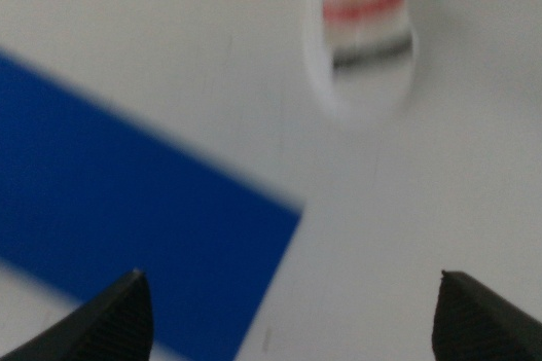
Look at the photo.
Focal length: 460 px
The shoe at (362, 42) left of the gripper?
No
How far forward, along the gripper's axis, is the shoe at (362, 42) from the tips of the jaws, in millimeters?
Estimated 129 millimeters.
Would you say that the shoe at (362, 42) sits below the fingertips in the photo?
No.
